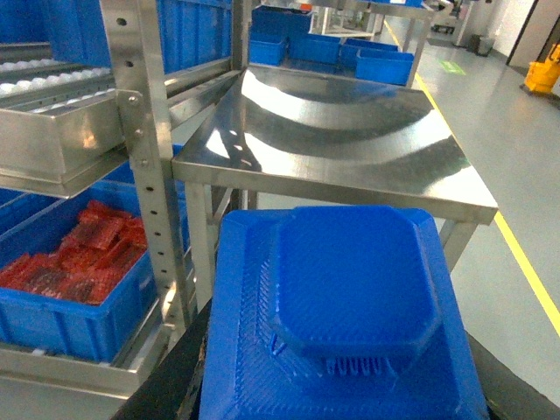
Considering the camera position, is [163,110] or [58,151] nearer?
[58,151]

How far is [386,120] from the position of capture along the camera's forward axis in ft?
2.784

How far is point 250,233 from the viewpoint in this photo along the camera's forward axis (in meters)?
0.070

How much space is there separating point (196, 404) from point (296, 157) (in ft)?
1.976

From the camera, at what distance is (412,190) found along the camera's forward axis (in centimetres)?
58.7

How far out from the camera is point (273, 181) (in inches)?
23.26

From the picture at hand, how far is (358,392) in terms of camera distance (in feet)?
0.198

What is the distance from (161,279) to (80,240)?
0.403m

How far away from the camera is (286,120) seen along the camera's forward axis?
79.3 cm

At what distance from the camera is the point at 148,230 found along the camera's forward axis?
63.7 cm

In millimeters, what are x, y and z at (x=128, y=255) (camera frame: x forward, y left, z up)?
(957, 434, -99)

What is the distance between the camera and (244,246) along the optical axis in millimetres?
69

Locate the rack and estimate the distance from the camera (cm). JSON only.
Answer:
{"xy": [144, 131], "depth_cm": 51.3}

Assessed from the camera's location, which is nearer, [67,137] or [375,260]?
[375,260]

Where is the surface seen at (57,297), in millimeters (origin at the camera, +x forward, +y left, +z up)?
(760, 499, -170)

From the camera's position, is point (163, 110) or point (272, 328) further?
point (163, 110)

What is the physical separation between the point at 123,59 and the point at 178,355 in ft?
1.612
